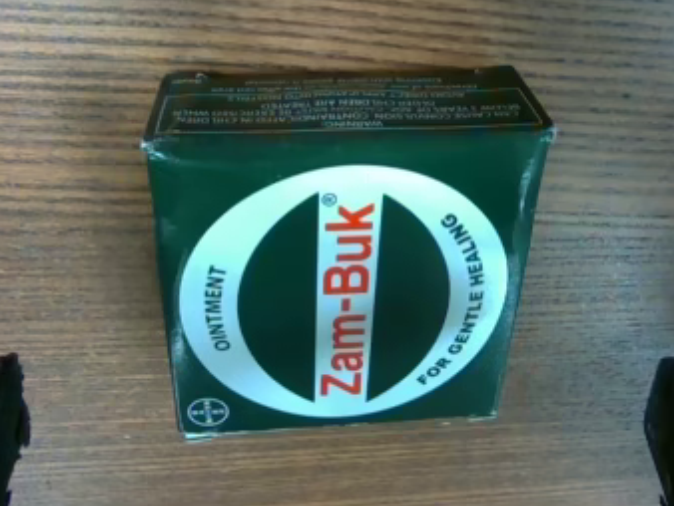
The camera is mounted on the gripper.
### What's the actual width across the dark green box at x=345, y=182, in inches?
2.4

